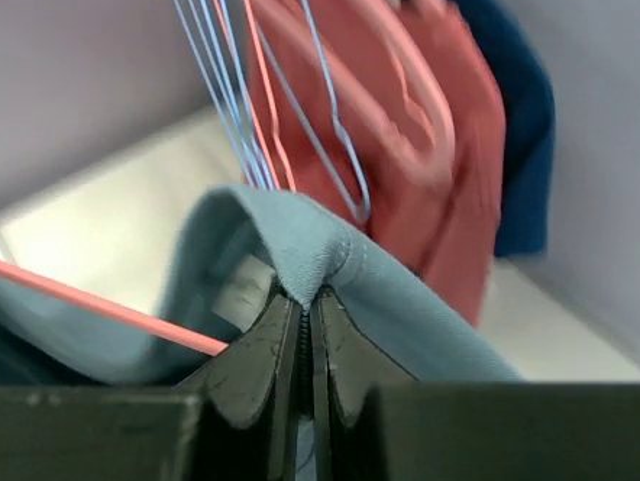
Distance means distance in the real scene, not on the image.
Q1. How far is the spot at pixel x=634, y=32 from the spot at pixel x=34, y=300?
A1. about 539 millimetres

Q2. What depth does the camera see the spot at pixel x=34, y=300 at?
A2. about 166 millimetres

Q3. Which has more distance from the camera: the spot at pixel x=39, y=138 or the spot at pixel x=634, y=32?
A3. the spot at pixel x=39, y=138

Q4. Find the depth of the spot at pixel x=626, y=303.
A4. about 676 millimetres

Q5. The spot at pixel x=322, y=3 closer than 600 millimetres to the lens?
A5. yes

